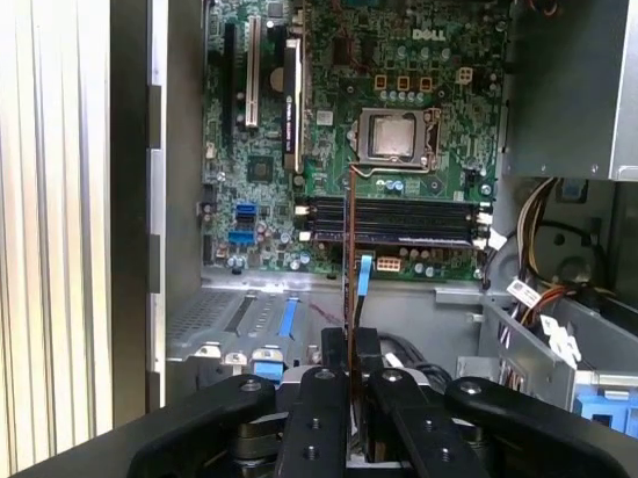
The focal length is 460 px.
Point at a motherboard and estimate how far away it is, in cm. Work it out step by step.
Location: (333, 80)
Opposite edges: (204, 123), (496, 132)
Apparent span = √((496 − 204)² + (132 − 123)²) = 292 px
Actual span ≈ 24.3 cm
Depth = focal length × actual span ÷ apparent span = 460 × 24.3 ÷ 292 = 38.3 cm
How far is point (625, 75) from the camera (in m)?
0.235
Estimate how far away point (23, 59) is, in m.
0.395
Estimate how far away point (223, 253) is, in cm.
39.3
